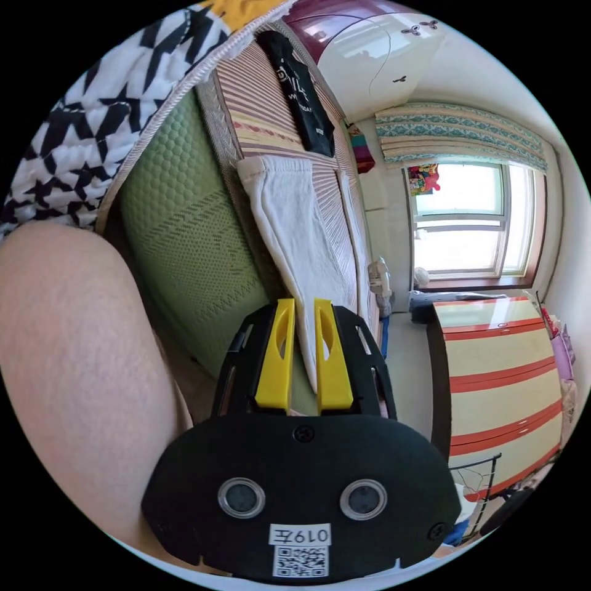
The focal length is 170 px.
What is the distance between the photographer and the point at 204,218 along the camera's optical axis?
122 millimetres

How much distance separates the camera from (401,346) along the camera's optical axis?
79.16 inches

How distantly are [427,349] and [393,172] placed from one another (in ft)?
6.83

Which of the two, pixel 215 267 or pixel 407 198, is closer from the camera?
pixel 215 267

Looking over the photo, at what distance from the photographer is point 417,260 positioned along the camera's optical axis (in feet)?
6.71

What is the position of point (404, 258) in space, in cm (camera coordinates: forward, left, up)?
(185.1, -130.1, 51.9)

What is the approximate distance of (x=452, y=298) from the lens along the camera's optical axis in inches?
63.48

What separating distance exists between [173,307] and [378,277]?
1286 mm

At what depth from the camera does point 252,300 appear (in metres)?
0.18

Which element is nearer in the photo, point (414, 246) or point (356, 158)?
point (356, 158)

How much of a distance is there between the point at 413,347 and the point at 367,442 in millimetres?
2449

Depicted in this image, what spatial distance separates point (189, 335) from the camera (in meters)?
0.17

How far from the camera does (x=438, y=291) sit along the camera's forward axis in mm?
1879

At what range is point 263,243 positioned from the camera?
0.553 ft

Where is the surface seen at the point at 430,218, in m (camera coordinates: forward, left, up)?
(1.612, -1.618, 0.999)

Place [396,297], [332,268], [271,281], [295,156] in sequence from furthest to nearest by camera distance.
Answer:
[396,297] > [332,268] > [295,156] > [271,281]

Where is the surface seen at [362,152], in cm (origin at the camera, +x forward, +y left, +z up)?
(126.3, -63.1, 145.6)

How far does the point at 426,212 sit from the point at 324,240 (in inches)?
87.91

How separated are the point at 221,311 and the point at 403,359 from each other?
2.33 metres

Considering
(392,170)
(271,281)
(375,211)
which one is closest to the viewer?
(271,281)

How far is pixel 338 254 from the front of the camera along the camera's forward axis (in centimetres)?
43.1

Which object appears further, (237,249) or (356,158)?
(356,158)

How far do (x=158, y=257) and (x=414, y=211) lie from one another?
89.60 inches
